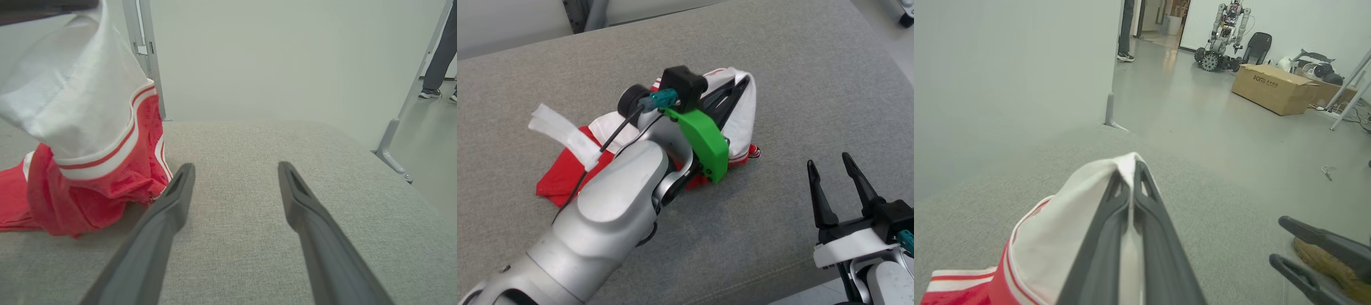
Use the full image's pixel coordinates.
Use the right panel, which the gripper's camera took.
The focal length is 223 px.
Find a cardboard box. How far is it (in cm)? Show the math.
Location: (1271, 86)
Opposite edges: (1239, 70), (1308, 104)
Span in pixels = √((1308 - 1239)² + (104 - 70)²) = 77 px
True span ≈ 73.9 cm
Distance from the camera = focal length · true span / span in pixels = 223 · 73.9 / 77 = 214.0 cm
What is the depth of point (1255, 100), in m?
2.15
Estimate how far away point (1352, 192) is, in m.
1.27
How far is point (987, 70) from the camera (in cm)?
58.5
